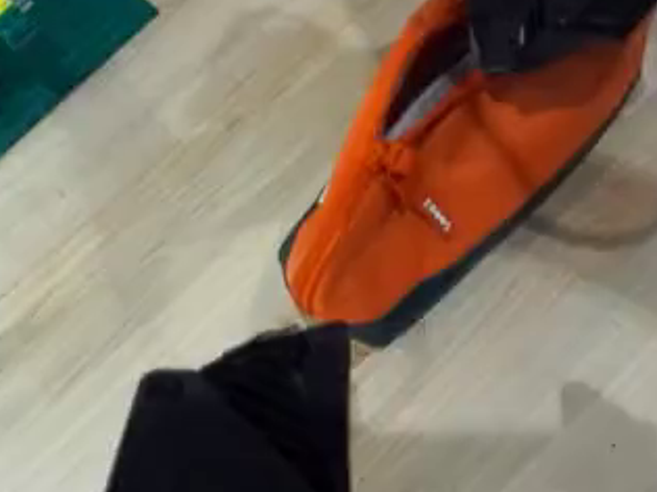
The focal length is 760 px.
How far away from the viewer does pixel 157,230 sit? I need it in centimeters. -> Maybe 41 centimeters.
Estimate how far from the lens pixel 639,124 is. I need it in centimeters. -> 41 centimeters or so.
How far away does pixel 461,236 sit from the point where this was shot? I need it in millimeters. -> The camera is 345 millimeters from pixel 461,236.
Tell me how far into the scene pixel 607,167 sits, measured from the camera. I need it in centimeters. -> Estimated at 40 centimeters.
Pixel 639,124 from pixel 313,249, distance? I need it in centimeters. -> Just about 20 centimeters.
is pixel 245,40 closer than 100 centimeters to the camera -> Yes.
